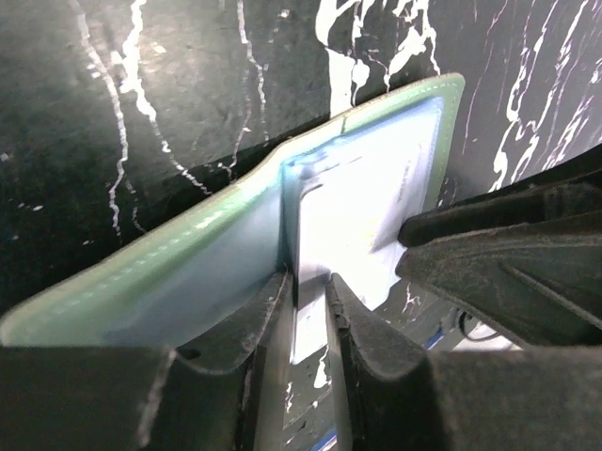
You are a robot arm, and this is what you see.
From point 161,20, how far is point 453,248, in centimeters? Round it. 11
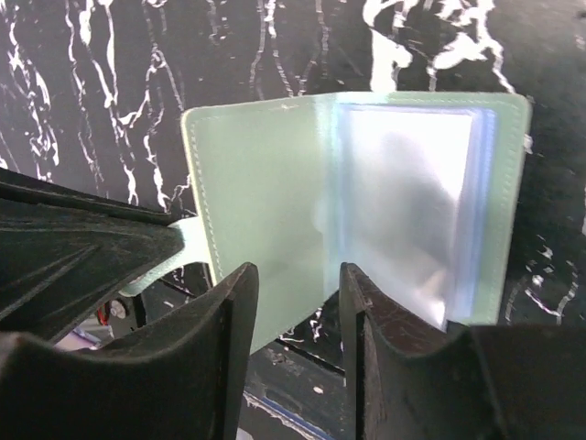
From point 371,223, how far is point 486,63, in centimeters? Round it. 9
